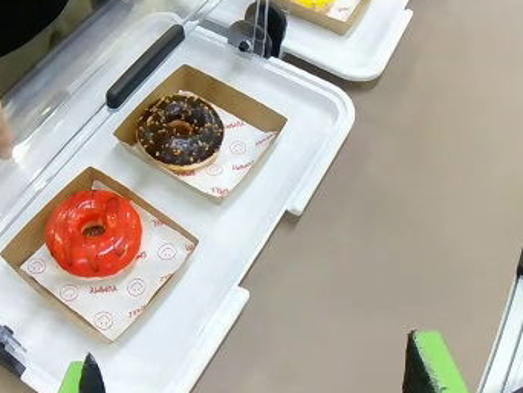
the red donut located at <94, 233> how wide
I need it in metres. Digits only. 0.089
